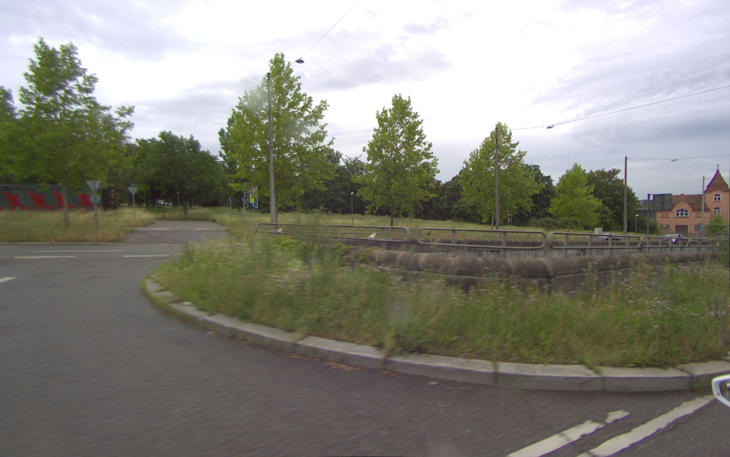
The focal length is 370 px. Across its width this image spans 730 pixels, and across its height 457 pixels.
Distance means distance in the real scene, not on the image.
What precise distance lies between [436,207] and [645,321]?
66147 millimetres

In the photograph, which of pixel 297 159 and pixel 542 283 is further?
pixel 297 159

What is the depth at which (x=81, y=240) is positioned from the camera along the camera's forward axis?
21.5m

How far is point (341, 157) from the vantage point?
237ft

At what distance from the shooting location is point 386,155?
36.3 metres

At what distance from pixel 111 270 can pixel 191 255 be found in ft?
9.66

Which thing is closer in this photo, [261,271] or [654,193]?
[261,271]

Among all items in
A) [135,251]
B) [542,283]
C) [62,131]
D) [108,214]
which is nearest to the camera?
[542,283]

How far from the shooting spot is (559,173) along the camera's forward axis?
53424 millimetres

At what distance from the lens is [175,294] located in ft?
20.5

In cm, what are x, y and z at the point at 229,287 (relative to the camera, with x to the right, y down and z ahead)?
(-215, 84, 583)

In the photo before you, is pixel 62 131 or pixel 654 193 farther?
pixel 654 193

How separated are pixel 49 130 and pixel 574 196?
57404 millimetres

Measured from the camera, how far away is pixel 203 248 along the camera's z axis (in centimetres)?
836

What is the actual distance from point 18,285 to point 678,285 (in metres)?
13.2

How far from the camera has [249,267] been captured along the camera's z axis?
588 cm

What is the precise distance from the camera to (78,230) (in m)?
22.3

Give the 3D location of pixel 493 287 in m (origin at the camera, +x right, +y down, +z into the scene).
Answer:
(1.70, 0.73, 5.04)

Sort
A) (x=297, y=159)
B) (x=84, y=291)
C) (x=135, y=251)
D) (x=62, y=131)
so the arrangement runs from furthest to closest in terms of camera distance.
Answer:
(x=297, y=159) > (x=62, y=131) > (x=135, y=251) > (x=84, y=291)

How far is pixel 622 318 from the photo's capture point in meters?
4.65

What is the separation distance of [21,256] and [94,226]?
613 inches

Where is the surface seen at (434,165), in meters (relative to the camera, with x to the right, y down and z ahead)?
(6.39, -6.09, 36.11)

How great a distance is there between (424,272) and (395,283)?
69cm
